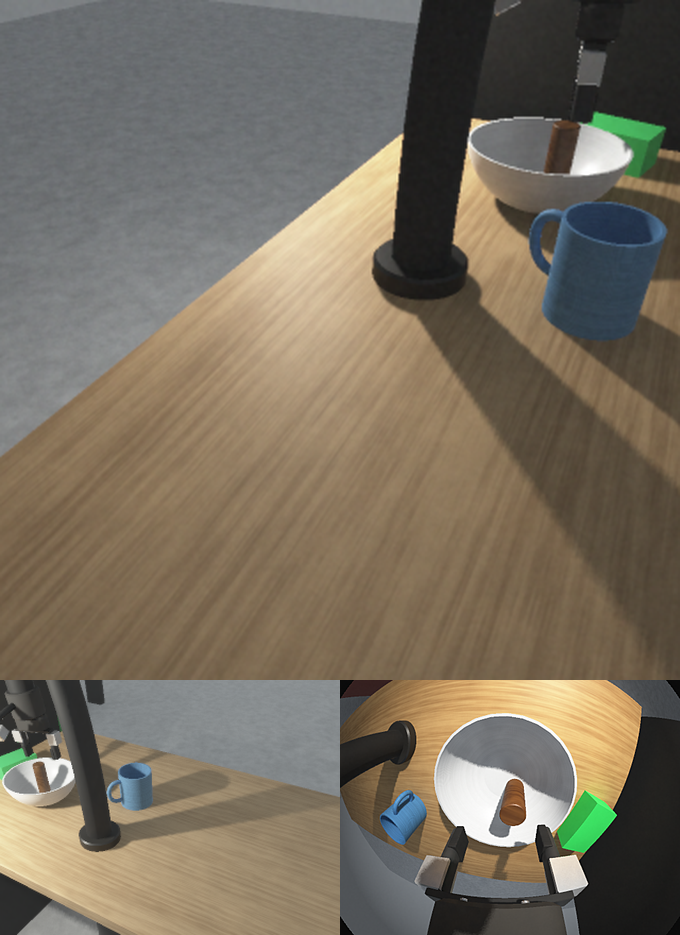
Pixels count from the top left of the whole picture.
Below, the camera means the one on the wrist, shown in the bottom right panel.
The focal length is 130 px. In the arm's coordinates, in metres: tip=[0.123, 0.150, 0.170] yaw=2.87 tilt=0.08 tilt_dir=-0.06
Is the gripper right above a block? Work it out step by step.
Block: at (585, 823)
Going straight down, the gripper lands at: (508, 792)
Gap right in the image ≈ 0.130 m
Gap up in the image ≈ -0.032 m
Image right, in the arm's axes = (cos(yaw), sin(yaw)) = (cos(2.87), sin(2.87)) = (-0.963, 0.268)
Image up, in the arm's axes = (-sin(yaw), cos(yaw)) = (-0.268, -0.963)
Move = gap right × image right + gap up × image up = 0.130 × (-0.963, 0.268) + (-0.032) × (-0.268, -0.963) = (-0.117, 0.066) m
Target = tip + move = (0.123, 0.150) + (-0.117, 0.066) = (0.006, 0.216) m
Distance to move = √((-0.117)² + 0.066²) = 0.134 m
Lined up (within 0.02 m)? 0.134 ≥ 0.02, so no
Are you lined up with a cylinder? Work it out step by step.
Cylinder: at (513, 803)
Going straight down, the gripper lands at: (508, 792)
Gap right in the image ≈ 0.013 m
Gap up in the image ≈ 0.024 m, after correcting for the viewing angle (in raw pixels, the point is below the landing spot)
Image right, in the arm's axes = (cos(yaw), sin(yaw)) = (cos(2.87), sin(2.87)) = (-0.963, 0.268)
Image up, in the arm's axes = (-sin(yaw), cos(yaw)) = (-0.268, -0.963)
Move = gap right × image right + gap up × image up = 0.013 × (-0.963, 0.268) + 0.024 × (-0.268, -0.963) = (-0.019, -0.020) m
Target = tip + move = (0.123, 0.150) + (-0.019, -0.020) = (0.104, 0.130) m
Distance to move = √((-0.019)² + (-0.020)²) = 0.028 m
Lined up (within 0.02 m)? 0.028 ≥ 0.02, so no
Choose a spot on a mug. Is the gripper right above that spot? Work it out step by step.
Mug: at (403, 817)
Going straight down, the gripper lands at: (508, 792)
Gap right in the image ≈ -0.195 m
Gap up in the image ≈ -0.017 m
Image right, in the arm's axes = (cos(yaw), sin(yaw)) = (cos(2.87), sin(2.87)) = (-0.963, 0.268)
Image up, in the arm's axes = (-sin(yaw), cos(yaw)) = (-0.268, -0.963)
Move = gap right × image right + gap up × image up = -0.195 × (-0.963, 0.268) + (-0.017) × (-0.268, -0.963) = (0.192, -0.036) m
Target = tip + move = (0.123, 0.150) + (0.192, -0.036) = (0.315, 0.114) m
Distance to move = √(0.192² + (-0.036)²) = 0.195 m
Lined up (within 0.02 m)? 0.195 ≥ 0.02, so no
